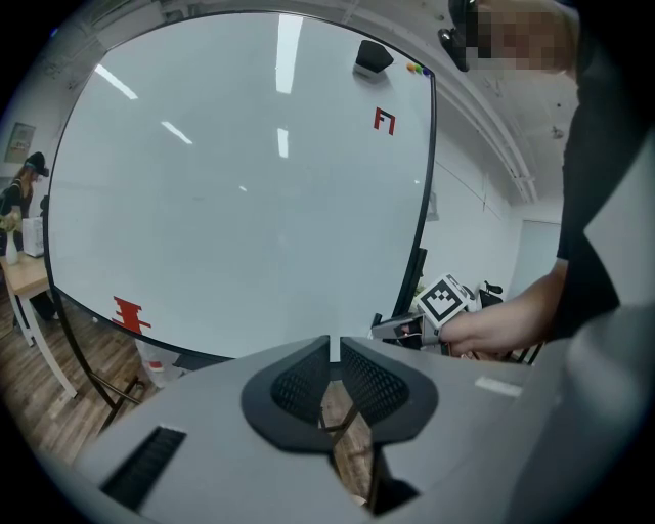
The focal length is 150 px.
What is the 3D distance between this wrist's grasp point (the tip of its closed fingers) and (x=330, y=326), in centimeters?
22.4

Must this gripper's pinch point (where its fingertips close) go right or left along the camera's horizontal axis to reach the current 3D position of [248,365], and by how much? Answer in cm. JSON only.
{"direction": "left", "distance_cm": 4.9}

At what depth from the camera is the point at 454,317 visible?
20.3 cm

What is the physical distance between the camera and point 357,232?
11.17 inches

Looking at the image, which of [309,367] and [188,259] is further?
[188,259]

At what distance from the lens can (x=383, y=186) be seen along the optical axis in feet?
0.905

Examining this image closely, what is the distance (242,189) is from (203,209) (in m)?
0.075

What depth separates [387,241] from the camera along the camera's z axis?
0.996 feet

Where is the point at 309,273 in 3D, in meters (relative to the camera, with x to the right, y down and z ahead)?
(-0.035, 0.023, 0.278)

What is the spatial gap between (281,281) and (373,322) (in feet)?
0.752

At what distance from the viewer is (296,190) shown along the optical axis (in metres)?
0.241

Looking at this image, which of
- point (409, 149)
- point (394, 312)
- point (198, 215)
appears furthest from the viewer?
point (394, 312)

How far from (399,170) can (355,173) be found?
0.103m

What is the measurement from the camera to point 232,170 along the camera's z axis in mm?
207

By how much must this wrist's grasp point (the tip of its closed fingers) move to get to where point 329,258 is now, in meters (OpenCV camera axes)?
(-0.008, -0.059, 0.171)

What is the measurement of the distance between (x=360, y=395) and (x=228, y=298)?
267mm

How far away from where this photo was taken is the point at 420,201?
304mm

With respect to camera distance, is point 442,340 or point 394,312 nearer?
point 442,340

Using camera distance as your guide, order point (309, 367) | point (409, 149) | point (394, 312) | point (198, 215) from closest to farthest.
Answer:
point (309, 367)
point (198, 215)
point (409, 149)
point (394, 312)

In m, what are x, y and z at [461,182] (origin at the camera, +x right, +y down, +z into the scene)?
(1.627, -0.969, 1.434)

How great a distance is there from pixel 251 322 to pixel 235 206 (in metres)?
0.216

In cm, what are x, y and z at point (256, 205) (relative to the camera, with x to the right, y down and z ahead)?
(-11.8, -9.1, 23.0)

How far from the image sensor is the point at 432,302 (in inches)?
8.88

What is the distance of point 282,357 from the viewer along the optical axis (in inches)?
2.97

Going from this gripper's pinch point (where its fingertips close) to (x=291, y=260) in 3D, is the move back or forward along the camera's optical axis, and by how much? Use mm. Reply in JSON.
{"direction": "forward", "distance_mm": 155}

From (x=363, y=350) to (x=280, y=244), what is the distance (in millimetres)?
215
